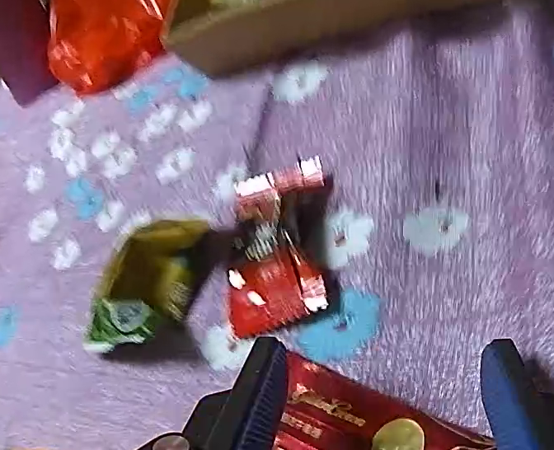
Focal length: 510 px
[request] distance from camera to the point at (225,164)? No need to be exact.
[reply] 9 inches
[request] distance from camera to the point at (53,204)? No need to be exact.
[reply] 11 inches
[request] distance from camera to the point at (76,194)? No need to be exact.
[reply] 11 inches
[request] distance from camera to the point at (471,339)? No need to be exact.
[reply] 5 inches
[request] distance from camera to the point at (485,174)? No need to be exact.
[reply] 6 inches
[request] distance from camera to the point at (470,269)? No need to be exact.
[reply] 6 inches
